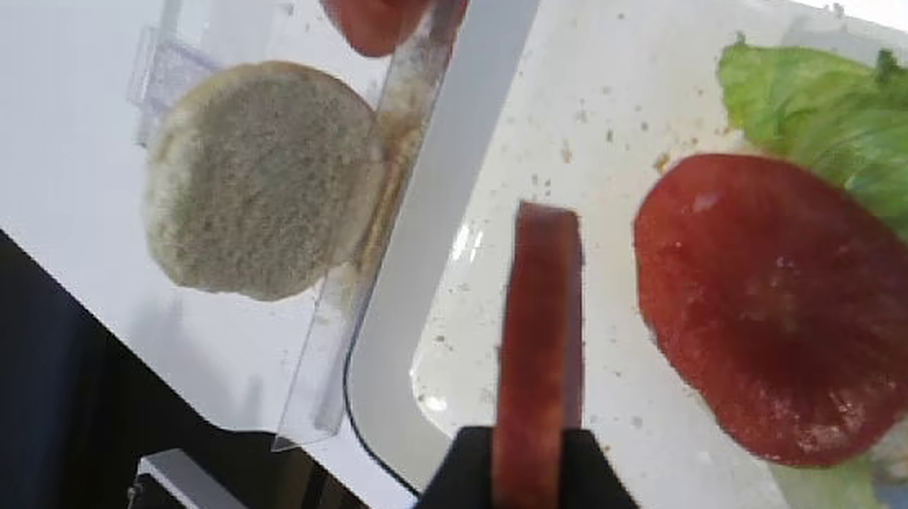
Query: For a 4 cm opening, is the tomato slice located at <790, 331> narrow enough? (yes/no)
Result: No
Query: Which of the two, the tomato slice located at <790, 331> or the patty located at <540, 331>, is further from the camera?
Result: The tomato slice
